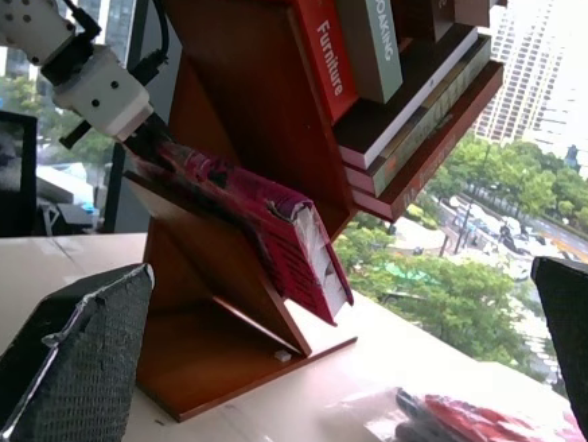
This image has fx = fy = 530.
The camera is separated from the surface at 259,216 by 0.387m.
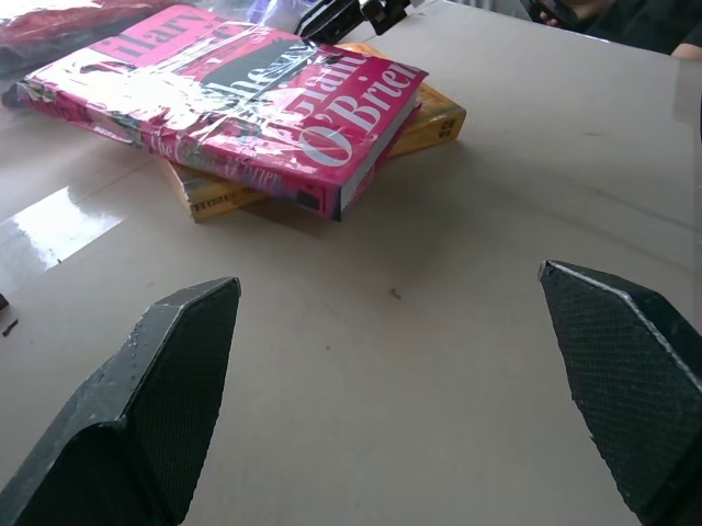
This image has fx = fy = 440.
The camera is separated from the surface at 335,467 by 0.173m.
